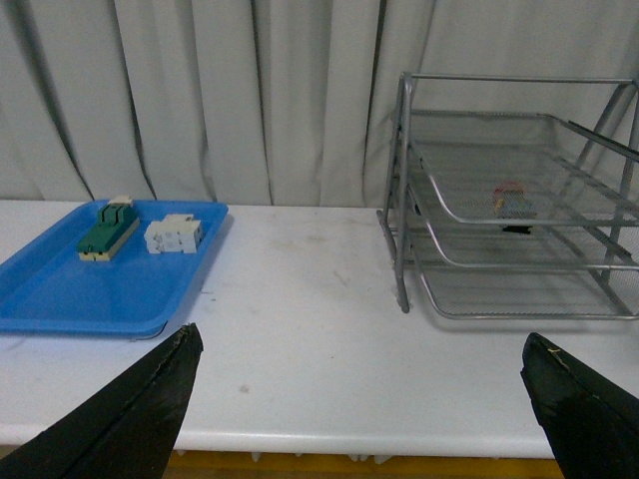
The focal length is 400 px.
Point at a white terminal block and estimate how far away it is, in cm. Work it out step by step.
Pixel: (173, 235)
Opposite edges: (145, 234), (203, 234)
Span in pixels = 203 - 145 = 58 px
Real span: about 8.4 cm
Depth = focal length * real span / span in pixels = 400 * 8.4 / 58 = 57.9 cm
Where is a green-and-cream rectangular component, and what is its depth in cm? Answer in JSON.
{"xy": [108, 231], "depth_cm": 61.0}
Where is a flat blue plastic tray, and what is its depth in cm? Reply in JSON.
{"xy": [60, 294], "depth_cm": 51.9}
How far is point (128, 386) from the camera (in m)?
0.075
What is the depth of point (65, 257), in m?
0.591
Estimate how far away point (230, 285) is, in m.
0.541
